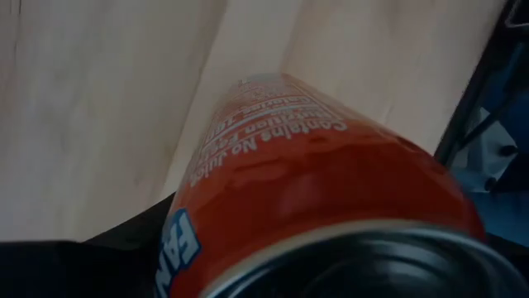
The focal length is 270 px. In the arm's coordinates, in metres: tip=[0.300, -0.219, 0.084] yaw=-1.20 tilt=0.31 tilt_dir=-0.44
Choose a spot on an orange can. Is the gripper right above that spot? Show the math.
Orange can: at (314, 182)
Going straight down, the gripper lands at: (290, 198)
Gap right in the picture: about -0.014 m (as if seen from straight overhead; perspective puts the point's pixel right of the landing spot)
Gap up in the picture: about 0.022 m
Picture right, in the arm's axes = (cos(yaw), sin(yaw)) = (cos(-1.20), sin(-1.20)) = (0.362, -0.932)
Picture up, in the arm's axes = (-sin(yaw), cos(yaw)) = (0.932, 0.362)
Move = gap right * picture right + gap up * picture up = -0.014 * (0.362, -0.932) + 0.022 * (0.932, 0.362) = (0.015, 0.021) m
Target = tip + move = (0.300, -0.219) + (0.015, 0.021) = (0.315, -0.198) m
Distance to move = sqrt(0.015^2 + 0.021^2) = 0.026 m
Lined up (within 0.02 m)? 0.026 >= 0.02, so no
